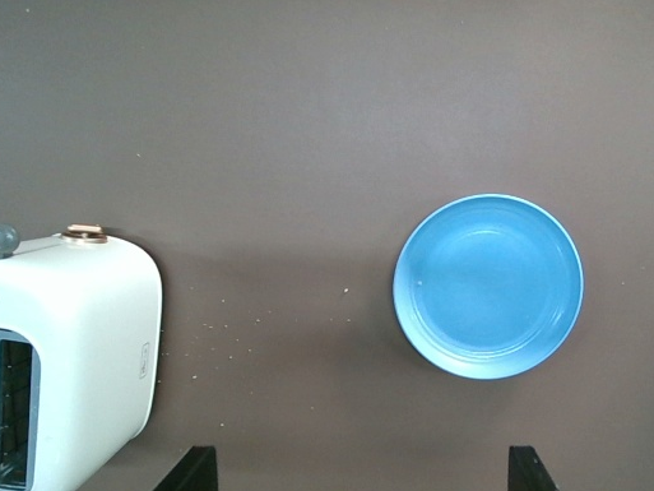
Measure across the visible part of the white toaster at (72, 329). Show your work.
Physical size ≈ 24.7 cm
Opposite edges: (72, 226), (72, 490)
Size in pixels = 490 − 226 = 264 px
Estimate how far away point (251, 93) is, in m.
0.502
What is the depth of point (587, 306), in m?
0.546
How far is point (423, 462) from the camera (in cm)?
57.8
